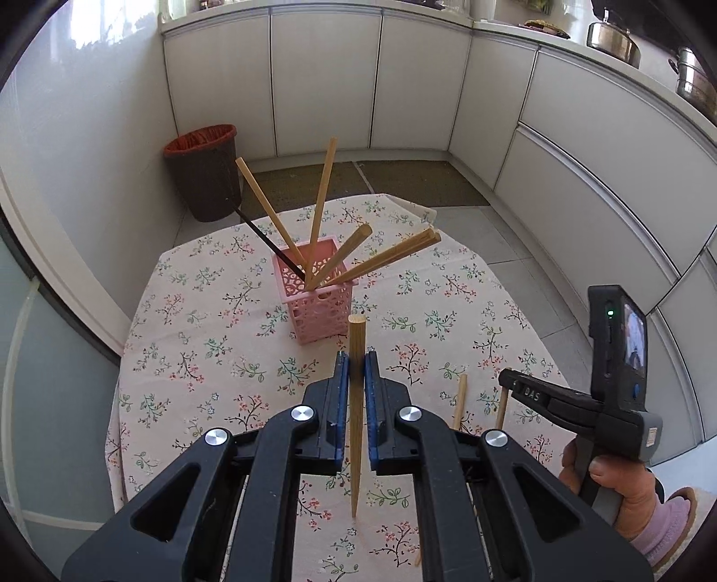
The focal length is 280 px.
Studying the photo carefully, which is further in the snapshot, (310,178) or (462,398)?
(310,178)

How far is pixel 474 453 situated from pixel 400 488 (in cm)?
23.5

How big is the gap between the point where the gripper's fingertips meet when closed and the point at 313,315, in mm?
174

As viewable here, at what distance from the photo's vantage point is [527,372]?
1.058 feet

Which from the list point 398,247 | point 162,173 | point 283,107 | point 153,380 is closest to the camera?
point 398,247

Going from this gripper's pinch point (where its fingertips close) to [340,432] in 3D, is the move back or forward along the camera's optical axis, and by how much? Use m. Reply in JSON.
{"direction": "back", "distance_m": 0.059}

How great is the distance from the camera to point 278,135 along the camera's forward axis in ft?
3.112

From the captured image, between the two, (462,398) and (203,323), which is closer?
(462,398)

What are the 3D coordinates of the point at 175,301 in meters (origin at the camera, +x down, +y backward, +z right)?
(0.013, -0.359, -0.282)

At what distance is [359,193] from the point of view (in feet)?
3.294

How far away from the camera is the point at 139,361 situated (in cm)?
29.2

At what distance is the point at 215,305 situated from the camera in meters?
0.359

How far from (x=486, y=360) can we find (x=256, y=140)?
43.02 inches

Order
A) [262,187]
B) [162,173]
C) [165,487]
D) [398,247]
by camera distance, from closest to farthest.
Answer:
[165,487], [398,247], [162,173], [262,187]

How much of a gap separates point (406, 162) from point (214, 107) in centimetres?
89.2

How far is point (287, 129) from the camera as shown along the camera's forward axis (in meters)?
0.936

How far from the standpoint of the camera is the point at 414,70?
32.48 inches

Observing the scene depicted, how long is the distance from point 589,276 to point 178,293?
39.23 inches

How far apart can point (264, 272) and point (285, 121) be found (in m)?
0.831

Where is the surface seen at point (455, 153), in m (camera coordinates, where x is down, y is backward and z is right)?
(-0.664, -1.136, 0.457)

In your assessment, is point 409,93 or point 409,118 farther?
point 409,118

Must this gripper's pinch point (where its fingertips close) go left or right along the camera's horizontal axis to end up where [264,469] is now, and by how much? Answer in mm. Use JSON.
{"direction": "left", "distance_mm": 22}

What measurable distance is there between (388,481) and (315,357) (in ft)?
0.558

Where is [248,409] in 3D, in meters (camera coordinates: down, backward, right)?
(0.133, -0.277, -0.126)

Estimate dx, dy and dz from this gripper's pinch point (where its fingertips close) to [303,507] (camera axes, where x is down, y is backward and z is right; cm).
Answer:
(18.4, -8.6, -5.7)

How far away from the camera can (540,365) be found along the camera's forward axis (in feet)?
1.078

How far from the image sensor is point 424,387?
30.9cm
